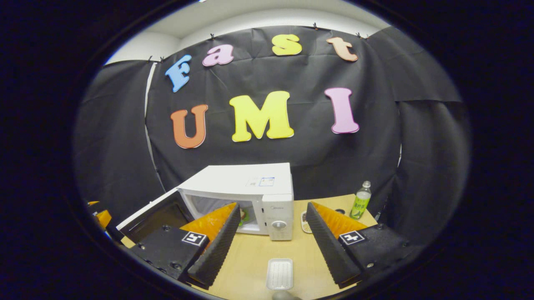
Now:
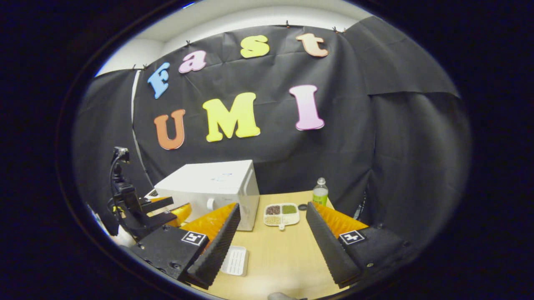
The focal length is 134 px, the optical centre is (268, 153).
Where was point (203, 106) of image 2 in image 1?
[230, 102]
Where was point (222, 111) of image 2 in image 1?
[252, 108]
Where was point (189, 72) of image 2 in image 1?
[214, 66]
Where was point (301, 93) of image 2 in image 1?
[336, 95]
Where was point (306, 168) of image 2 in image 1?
[338, 172]
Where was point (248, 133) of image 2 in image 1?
[280, 134]
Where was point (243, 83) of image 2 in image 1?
[275, 81]
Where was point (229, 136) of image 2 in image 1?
[259, 136]
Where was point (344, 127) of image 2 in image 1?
[374, 132]
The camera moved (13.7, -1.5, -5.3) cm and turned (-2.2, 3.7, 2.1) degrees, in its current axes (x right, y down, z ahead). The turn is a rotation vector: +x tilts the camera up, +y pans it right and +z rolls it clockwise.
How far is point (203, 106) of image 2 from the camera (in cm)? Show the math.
In image 1: (230, 102)
Lens distortion: too large to triangulate
Depth by eye ~ 73.3 cm
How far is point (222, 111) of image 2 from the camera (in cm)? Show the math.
In image 1: (252, 108)
Lens distortion: too large to triangulate
Depth by eye ~ 75.6 cm
